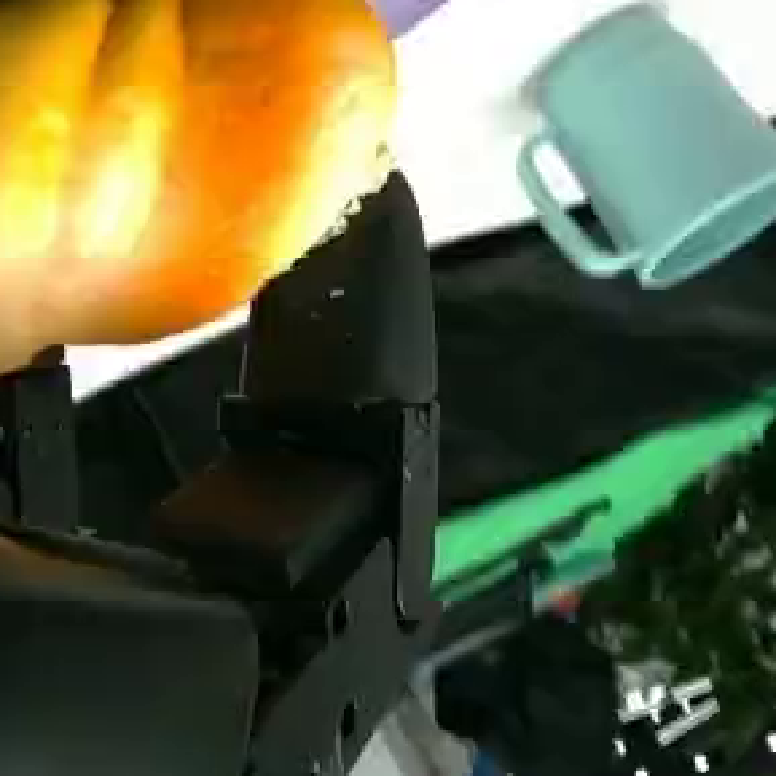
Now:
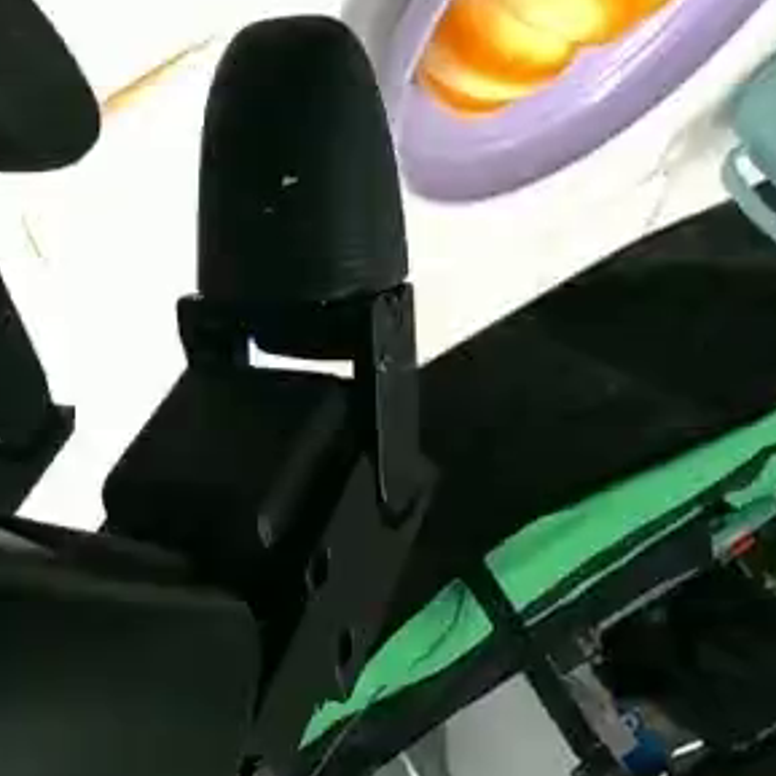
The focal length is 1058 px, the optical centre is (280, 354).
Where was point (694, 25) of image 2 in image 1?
out of view
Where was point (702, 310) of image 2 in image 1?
[529, 345]
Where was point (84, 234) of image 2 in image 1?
out of view
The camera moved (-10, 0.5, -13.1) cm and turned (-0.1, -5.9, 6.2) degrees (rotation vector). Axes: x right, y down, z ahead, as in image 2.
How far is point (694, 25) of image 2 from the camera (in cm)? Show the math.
In image 1: out of view, so can't triangulate
Estimated depth ≈ 42.7 cm
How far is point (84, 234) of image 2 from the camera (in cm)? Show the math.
In image 1: out of view, so can't triangulate
Estimated depth ≈ 33.4 cm
